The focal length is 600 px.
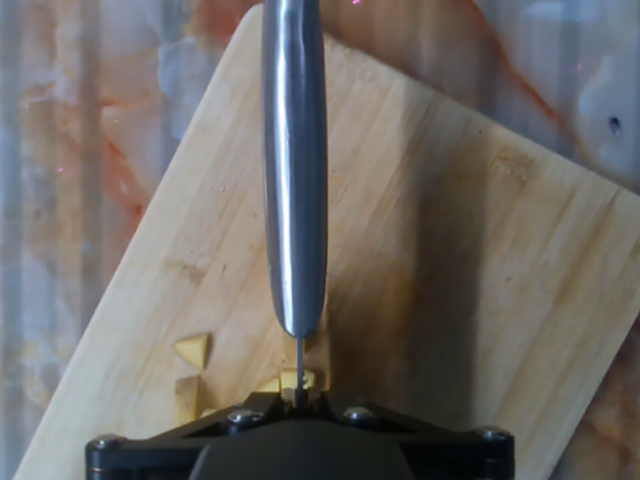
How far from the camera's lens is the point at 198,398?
29.3 centimetres

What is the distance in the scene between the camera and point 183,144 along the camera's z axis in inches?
11.21

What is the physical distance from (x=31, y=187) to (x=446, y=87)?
8.44 inches

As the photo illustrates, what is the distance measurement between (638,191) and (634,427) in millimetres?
122

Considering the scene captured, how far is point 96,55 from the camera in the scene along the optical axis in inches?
11.75

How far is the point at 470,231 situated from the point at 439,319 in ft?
0.148

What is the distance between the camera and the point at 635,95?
0.306m

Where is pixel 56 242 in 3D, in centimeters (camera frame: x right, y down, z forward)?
(-13.3, 0.1, 30.4)

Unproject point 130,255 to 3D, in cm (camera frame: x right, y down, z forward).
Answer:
(-9.1, 0.7, 28.7)

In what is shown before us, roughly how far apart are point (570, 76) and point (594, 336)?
0.426ft

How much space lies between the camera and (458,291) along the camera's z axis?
0.294m

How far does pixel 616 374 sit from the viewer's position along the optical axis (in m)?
0.316

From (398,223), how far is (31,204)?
0.602 ft

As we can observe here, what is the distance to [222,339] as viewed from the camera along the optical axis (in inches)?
11.50

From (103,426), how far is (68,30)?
195mm

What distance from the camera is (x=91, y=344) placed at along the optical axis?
11.41 inches

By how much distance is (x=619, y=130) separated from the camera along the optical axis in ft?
1.009

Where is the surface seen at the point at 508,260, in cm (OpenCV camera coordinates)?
(9.1, 1.0, 29.3)
